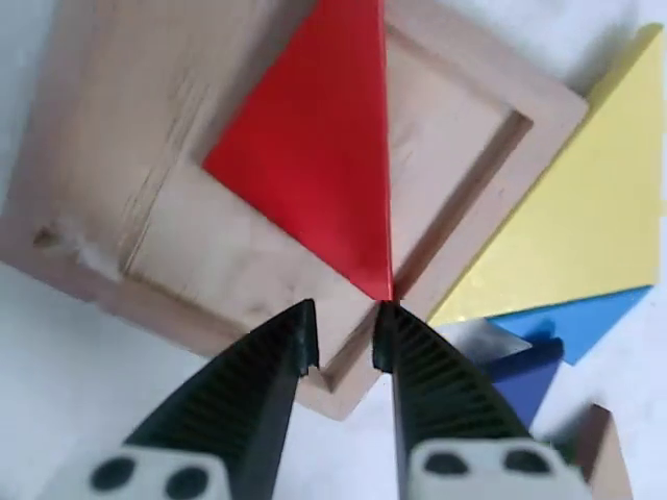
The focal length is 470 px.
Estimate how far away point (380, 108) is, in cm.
12.0
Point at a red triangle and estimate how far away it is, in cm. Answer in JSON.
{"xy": [318, 146], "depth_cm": 12.7}
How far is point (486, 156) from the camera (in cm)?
13.1
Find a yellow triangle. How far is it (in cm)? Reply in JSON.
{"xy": [568, 219], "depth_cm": 13.0}
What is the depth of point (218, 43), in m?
0.122
